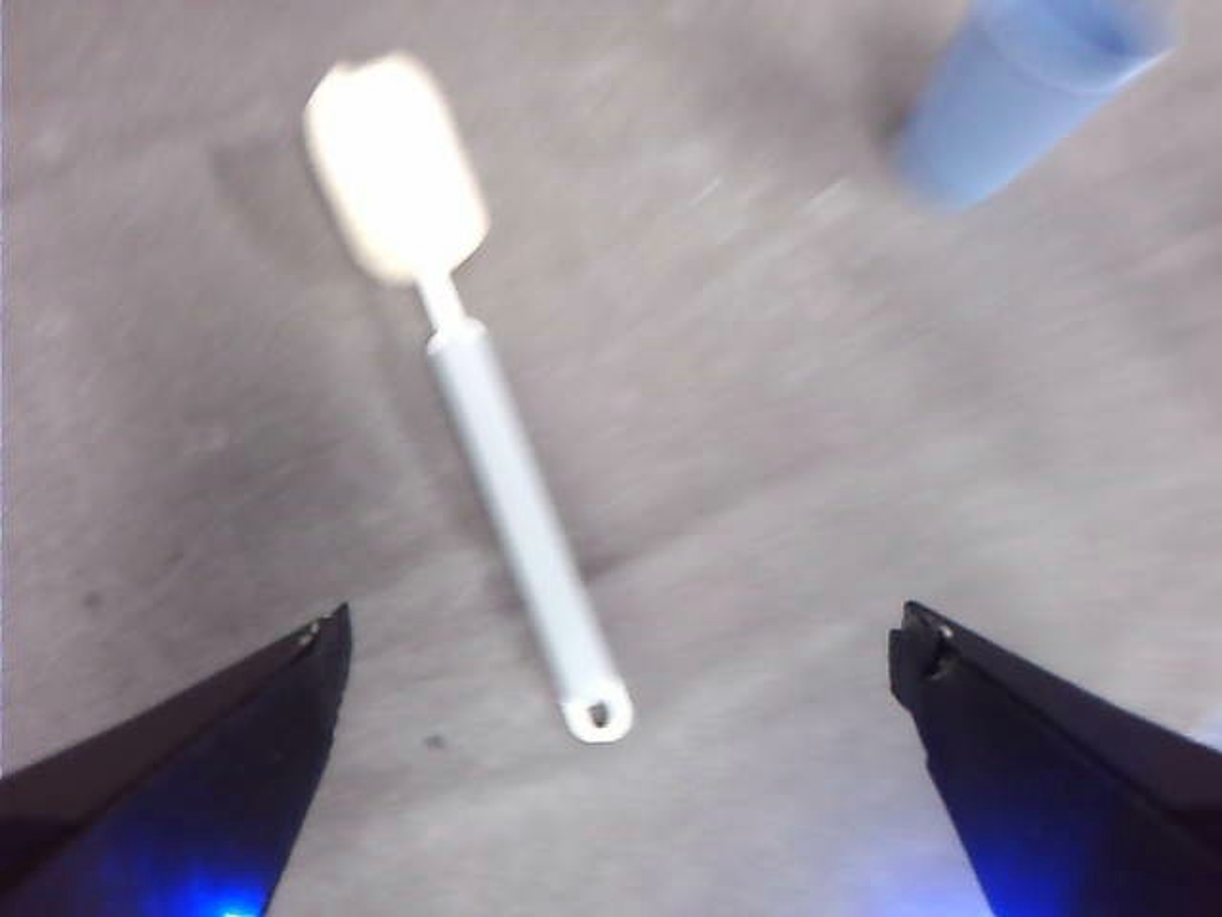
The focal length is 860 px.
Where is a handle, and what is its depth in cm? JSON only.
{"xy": [596, 702], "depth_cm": 31.7}
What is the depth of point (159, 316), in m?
0.339
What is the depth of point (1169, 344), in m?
0.462
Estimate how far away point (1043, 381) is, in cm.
43.1
